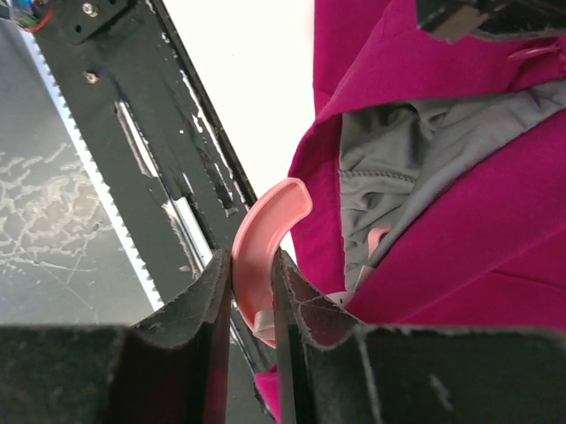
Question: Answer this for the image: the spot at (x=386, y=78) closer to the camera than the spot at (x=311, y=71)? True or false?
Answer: True

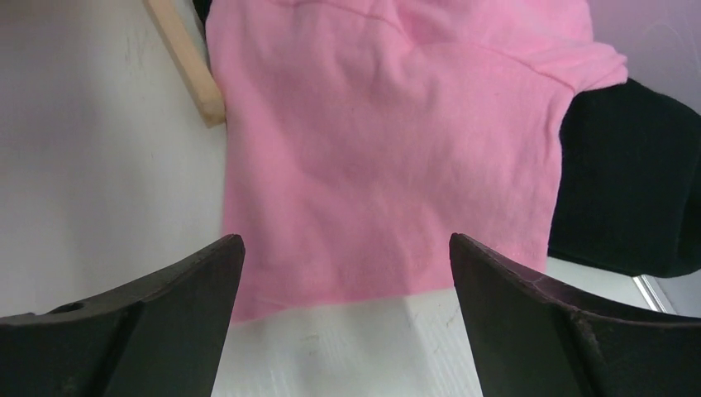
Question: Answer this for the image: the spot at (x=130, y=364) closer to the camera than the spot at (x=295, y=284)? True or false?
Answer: True

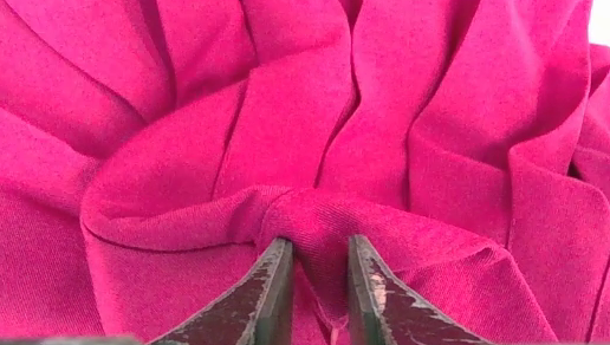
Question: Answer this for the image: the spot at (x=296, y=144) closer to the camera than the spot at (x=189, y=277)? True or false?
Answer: False

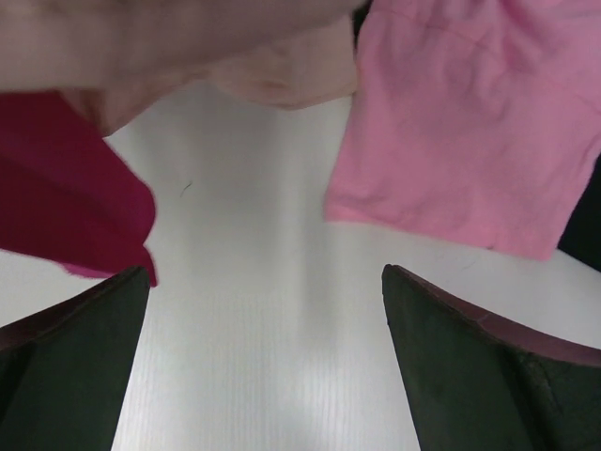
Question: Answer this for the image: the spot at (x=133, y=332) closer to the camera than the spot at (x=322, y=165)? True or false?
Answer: True

